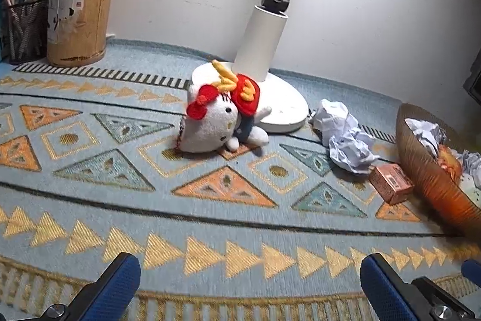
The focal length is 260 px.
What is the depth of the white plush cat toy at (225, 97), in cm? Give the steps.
True span ≈ 6.7 cm
Endpoints: (222, 145), (227, 69)
Span in the image = √((227 − 222)² + (145 − 69)²) = 76 px
Distance from the camera = focal length × true span ÷ span in the image = 260 × 6.7 ÷ 76 = 22.9 cm
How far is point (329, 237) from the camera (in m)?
0.213
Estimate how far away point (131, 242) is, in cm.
15.8
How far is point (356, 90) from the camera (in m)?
0.444
